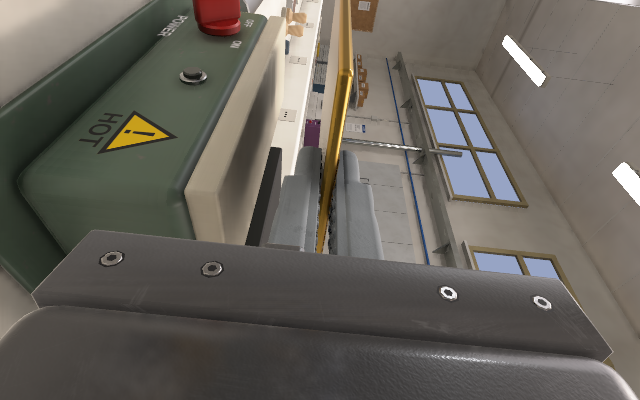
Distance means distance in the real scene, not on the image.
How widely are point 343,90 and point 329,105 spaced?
3.2 cm

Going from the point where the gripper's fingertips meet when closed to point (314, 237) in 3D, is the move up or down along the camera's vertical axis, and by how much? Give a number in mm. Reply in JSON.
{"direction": "down", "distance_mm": 27}

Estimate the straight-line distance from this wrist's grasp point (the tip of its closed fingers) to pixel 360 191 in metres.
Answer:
0.040

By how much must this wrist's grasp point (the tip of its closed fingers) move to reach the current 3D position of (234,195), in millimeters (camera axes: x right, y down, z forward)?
(-47, 14, 10)

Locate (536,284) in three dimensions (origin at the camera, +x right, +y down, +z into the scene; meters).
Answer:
(0.050, 0.020, 0.078)

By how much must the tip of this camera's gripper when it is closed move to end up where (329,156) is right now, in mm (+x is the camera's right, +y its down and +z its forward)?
(0, 1, -43)

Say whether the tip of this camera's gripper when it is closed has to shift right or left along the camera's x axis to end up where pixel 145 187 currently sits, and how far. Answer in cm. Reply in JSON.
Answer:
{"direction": "left", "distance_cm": 7.6}

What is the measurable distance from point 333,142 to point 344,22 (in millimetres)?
48

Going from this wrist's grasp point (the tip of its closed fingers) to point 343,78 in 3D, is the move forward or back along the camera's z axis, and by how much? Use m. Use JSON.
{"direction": "back", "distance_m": 0.064}

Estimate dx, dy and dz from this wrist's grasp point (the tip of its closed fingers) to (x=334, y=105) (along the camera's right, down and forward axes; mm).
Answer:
(2, -14, -57)

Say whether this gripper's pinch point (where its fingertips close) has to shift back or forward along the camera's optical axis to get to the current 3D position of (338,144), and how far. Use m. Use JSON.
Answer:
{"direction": "back", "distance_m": 0.047}

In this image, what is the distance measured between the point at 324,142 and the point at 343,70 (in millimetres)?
49

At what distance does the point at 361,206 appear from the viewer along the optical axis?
119 mm

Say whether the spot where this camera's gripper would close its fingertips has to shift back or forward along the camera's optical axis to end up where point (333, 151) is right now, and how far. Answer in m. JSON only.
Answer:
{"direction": "back", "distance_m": 0.045}

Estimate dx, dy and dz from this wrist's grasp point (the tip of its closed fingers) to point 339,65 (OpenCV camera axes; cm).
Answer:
(0.3, -2.4, -6.2)

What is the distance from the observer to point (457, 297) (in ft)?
0.236

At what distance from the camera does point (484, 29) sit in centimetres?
653.5

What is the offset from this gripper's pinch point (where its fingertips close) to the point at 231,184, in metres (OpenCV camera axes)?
(-0.046, 0.008, 0.001)

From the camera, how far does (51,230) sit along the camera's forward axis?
0.518ft

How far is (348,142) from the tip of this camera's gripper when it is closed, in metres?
4.589
